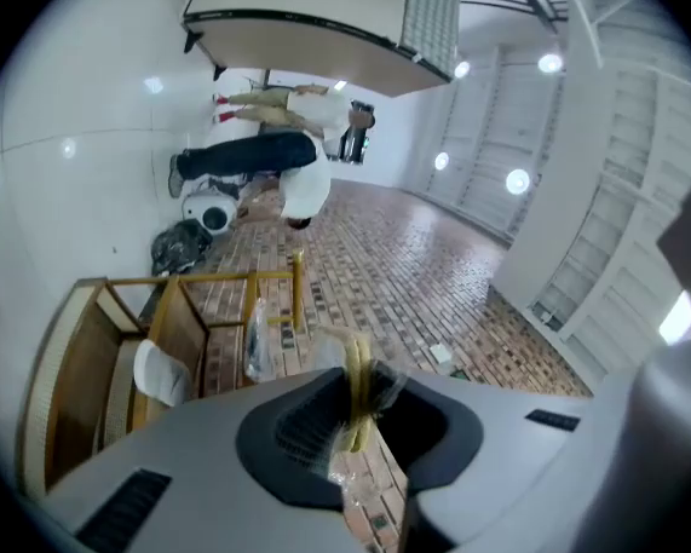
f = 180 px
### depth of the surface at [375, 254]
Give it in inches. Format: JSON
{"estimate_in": 58.4}

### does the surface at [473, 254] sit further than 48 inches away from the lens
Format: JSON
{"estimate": true}

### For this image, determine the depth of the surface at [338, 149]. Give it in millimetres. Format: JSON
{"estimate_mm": 4648}

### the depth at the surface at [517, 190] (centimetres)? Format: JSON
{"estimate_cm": 248.9}

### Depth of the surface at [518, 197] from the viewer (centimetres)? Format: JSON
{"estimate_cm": 303.8}

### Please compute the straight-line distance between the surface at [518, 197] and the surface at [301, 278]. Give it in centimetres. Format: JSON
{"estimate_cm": 505.8}

